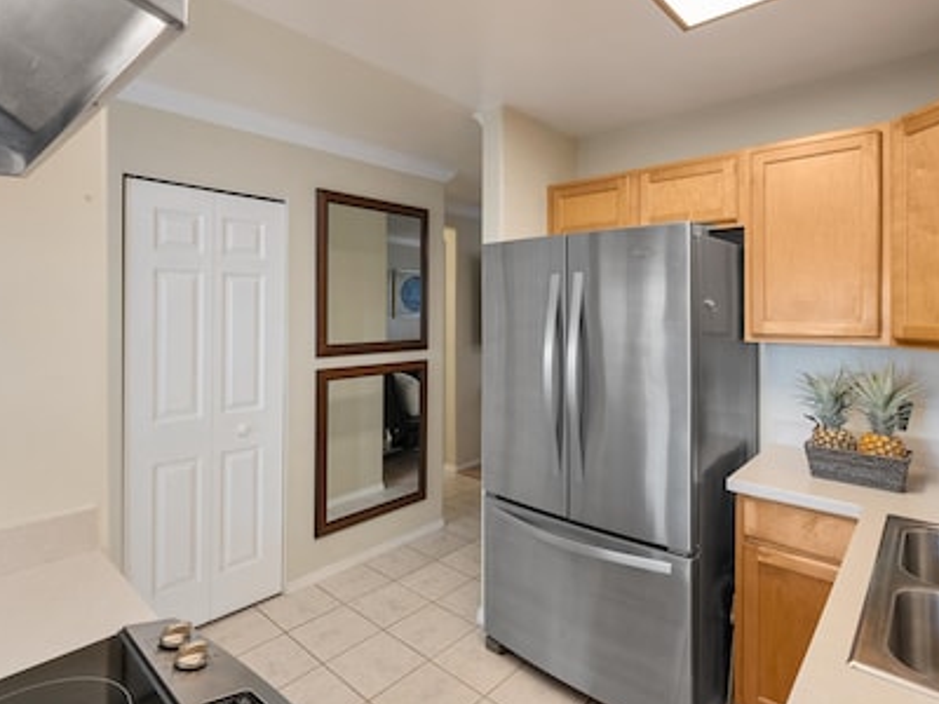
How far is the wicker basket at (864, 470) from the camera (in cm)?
174.3
